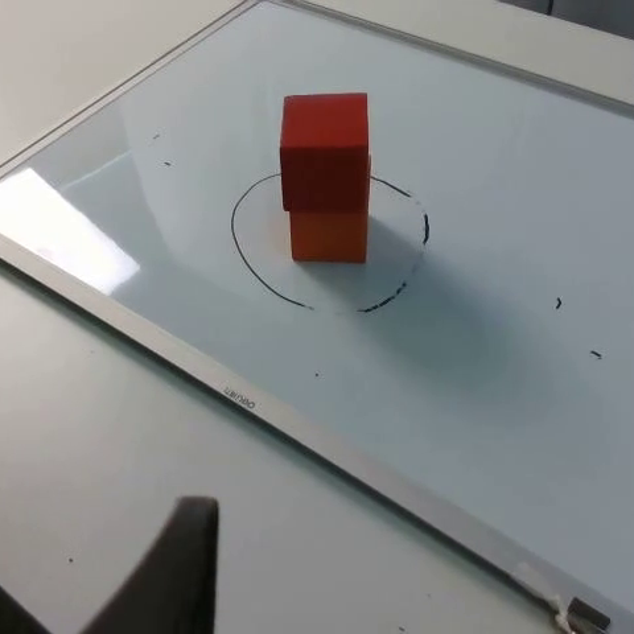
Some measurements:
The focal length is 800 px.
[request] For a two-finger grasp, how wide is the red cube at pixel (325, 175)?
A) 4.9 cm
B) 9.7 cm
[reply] A
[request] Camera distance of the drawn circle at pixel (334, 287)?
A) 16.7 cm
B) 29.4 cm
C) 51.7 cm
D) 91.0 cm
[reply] C
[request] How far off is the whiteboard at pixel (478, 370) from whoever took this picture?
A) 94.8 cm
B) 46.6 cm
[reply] B
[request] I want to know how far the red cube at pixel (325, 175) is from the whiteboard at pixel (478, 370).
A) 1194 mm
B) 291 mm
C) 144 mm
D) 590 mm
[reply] C
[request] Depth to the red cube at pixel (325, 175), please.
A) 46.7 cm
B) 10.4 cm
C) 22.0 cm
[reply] A
